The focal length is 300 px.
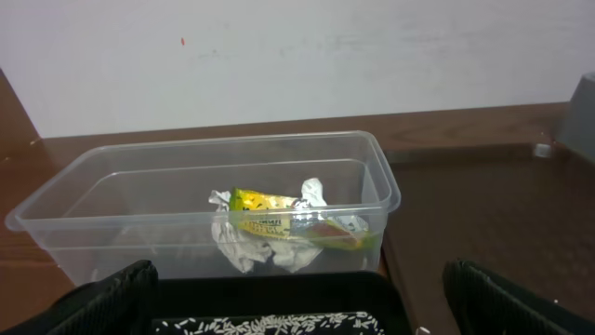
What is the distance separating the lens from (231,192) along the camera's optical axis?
0.994 ft

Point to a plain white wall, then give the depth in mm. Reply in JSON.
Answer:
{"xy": [297, 56], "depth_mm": 555}

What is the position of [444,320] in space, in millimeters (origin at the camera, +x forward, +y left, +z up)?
(242, -118, -123)

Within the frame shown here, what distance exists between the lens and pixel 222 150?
1.115 feet

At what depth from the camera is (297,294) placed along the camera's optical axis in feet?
0.822

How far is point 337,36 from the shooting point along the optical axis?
538 mm

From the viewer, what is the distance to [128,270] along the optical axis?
0.085 m

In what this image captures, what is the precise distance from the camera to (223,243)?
0.802 ft

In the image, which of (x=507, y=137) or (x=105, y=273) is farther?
(x=507, y=137)

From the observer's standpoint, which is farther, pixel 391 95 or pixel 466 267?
pixel 391 95

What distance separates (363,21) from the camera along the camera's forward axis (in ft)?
1.724

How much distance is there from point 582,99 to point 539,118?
0.377 ft

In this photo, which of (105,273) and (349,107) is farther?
(349,107)

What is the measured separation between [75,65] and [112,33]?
10.2 centimetres

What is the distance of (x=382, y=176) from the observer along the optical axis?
0.860ft

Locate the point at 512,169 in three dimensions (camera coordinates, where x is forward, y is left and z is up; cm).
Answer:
(41.4, -29.4, -0.2)

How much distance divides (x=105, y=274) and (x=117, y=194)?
11.4cm

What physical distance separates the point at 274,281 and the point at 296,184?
13.5 cm
